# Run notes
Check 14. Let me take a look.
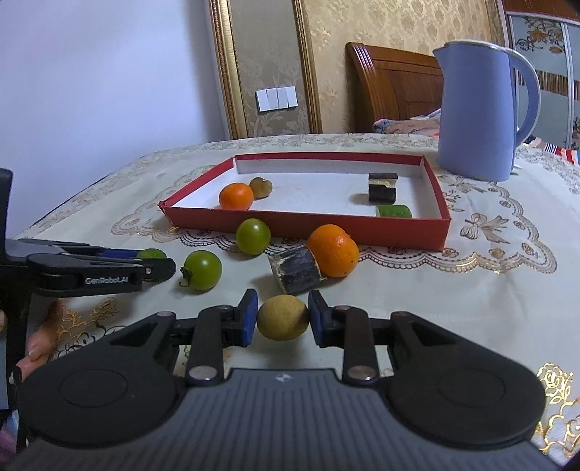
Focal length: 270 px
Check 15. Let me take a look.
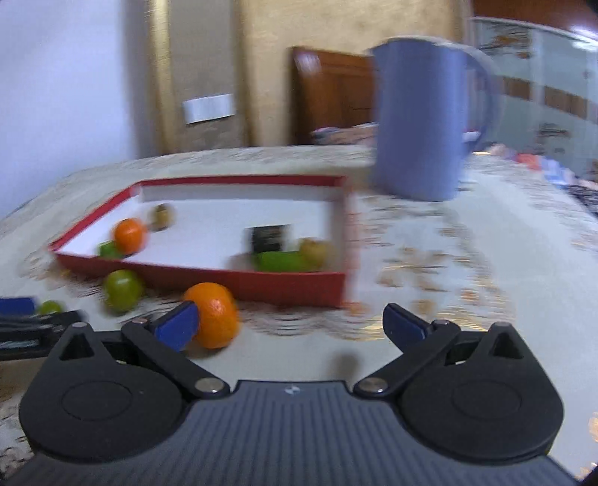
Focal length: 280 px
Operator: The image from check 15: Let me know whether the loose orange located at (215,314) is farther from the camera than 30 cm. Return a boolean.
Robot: False
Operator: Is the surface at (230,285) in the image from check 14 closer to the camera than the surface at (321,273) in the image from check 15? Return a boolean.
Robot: False
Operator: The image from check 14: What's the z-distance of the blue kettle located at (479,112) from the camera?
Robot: 30.9 cm.
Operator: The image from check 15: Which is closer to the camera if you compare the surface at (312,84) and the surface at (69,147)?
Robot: The surface at (69,147).
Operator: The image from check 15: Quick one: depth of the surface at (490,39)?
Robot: 204.4 cm.
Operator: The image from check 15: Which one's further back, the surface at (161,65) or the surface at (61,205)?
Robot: The surface at (161,65).
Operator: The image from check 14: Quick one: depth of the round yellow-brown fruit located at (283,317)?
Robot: 12.4 cm.
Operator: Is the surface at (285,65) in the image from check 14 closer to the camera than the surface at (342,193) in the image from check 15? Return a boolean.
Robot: False
